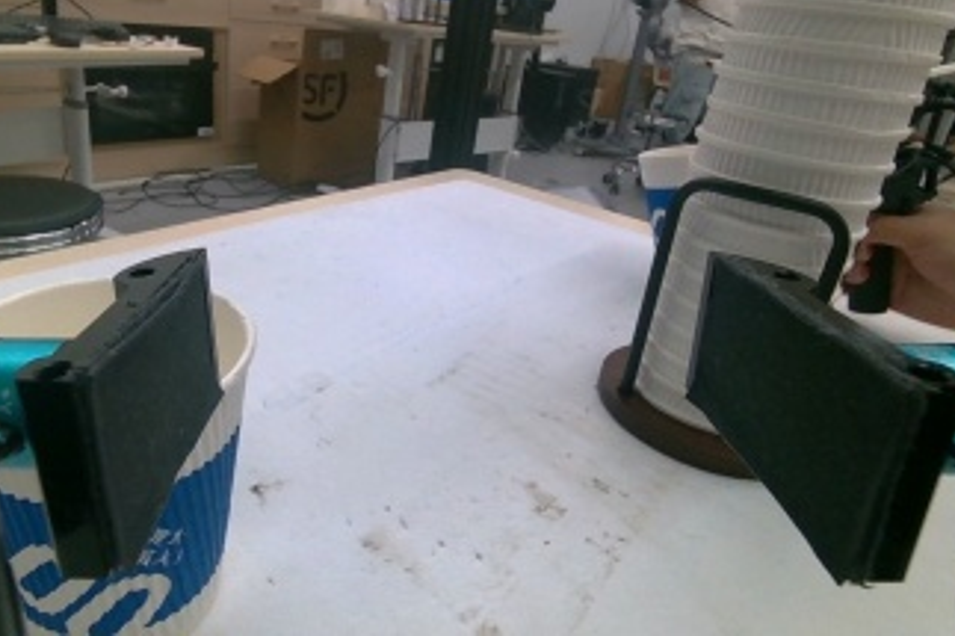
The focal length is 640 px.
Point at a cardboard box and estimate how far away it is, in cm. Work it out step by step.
Pixel: (320, 90)
Edges: (314, 31), (314, 181)
Span in the image = 181 - 31 = 150 px
Actual span: about 59.6 cm
Distance from the camera = focal length * actual span / span in the image = 640 * 59.6 / 150 = 254.3 cm
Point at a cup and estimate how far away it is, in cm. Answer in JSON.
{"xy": [663, 161], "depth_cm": 43.9}
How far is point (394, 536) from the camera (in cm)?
23.9
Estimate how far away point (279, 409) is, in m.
0.303
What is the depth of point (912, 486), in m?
0.065
